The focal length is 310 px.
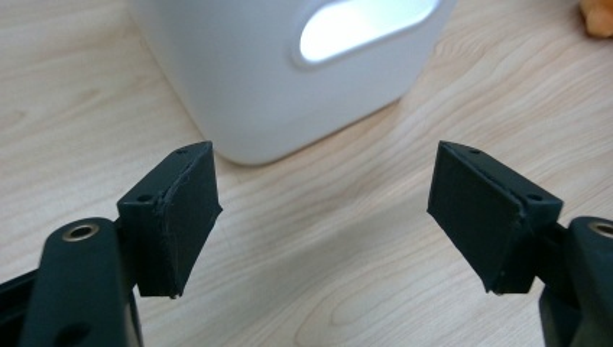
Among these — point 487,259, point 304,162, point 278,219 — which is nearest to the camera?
point 487,259

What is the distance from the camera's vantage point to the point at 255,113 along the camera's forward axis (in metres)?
0.169

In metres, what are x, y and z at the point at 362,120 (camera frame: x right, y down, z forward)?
(0.043, -0.041, 0.245)

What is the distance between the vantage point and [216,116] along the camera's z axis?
17.1 centimetres

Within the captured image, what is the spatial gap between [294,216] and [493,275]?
0.443ft

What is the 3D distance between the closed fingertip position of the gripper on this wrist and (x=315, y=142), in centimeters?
12.5

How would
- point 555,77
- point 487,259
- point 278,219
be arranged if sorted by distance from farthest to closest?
point 555,77 > point 278,219 > point 487,259

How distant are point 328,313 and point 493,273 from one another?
0.115 metres

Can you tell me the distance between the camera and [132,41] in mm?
269

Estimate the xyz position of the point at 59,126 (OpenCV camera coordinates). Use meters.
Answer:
(-0.175, -0.034, 0.221)

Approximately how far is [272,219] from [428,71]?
194 millimetres

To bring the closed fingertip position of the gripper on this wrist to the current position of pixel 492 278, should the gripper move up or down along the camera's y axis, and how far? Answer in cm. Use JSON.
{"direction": "down", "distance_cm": 3.2}

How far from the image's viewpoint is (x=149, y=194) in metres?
0.074

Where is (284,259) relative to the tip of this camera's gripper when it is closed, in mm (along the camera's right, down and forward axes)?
(-18, 56, 81)

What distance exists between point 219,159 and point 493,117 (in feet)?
0.730

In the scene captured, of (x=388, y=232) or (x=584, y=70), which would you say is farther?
(x=584, y=70)

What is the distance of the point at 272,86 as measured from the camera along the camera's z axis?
156mm

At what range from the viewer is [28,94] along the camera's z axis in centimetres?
23.2

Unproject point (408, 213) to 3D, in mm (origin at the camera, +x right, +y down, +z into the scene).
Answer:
(68, 26, 210)

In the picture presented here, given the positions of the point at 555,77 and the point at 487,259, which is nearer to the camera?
the point at 487,259

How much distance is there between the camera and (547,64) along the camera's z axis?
0.975 ft

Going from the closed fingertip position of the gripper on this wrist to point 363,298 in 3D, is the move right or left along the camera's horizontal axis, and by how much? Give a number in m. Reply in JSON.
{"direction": "right", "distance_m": 0.028}

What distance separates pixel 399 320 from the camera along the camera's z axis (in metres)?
0.176

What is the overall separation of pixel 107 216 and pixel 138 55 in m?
0.144

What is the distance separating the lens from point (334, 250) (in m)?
0.193

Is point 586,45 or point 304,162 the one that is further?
point 586,45
